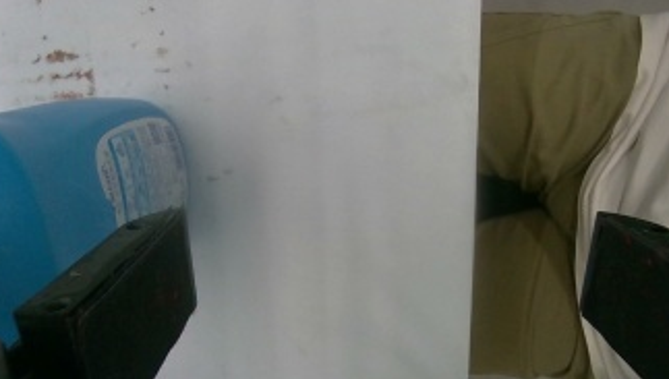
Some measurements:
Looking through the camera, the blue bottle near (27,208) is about one hundred three millimetres away.
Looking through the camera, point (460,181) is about two hundred seventy-eight millimetres away.
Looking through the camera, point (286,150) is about two hundred sixty-five millimetres away.
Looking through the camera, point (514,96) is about three hundred seventy-seven millimetres away.
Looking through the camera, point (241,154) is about two hundred sixty-four millimetres away.
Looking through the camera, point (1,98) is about two hundred forty-five millimetres away.
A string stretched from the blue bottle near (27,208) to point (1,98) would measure one hundred eighty-seven millimetres.
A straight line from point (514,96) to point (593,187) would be one hundred one millimetres long.
